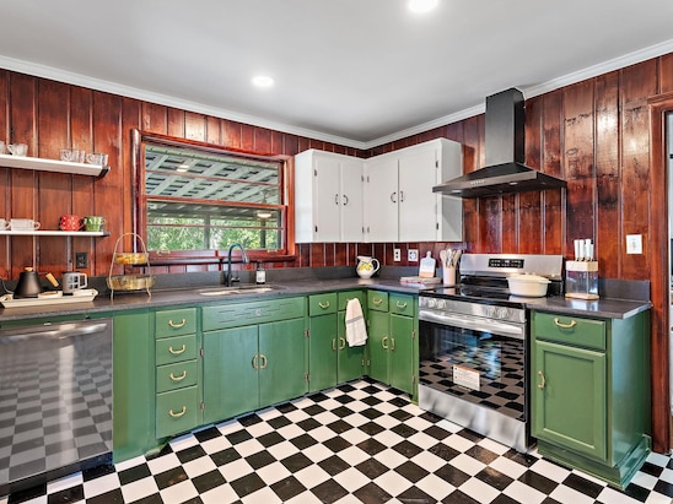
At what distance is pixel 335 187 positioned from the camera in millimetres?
3619

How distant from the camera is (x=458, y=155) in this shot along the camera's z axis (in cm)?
329

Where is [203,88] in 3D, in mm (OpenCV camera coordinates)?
(-971, -1188, 2698)

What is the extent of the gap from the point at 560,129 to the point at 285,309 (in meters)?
2.34

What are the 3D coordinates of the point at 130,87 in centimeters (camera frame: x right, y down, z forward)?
(-149, -119, 266)

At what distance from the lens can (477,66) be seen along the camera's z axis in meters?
2.47

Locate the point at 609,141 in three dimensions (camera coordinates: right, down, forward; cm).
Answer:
(174, -71, 249)

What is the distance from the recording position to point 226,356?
2534 mm

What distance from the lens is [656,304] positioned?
7.54ft

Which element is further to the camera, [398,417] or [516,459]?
[398,417]

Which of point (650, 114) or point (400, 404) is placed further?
point (400, 404)

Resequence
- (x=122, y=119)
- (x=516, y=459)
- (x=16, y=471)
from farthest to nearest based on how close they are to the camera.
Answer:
(x=122, y=119), (x=516, y=459), (x=16, y=471)

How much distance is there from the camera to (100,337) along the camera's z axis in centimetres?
199

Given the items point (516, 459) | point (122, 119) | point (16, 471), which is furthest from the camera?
point (122, 119)

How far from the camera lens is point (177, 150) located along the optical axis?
297cm

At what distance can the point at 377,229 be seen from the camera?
3.75 meters

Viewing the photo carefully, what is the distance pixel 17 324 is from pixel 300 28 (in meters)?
2.09

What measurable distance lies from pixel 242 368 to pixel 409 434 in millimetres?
1185

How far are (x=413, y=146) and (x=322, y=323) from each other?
69.1 inches

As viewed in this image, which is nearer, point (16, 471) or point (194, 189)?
point (16, 471)

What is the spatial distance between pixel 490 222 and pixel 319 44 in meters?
1.90

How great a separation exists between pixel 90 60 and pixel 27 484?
240 cm

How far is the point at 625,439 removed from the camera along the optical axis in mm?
2087
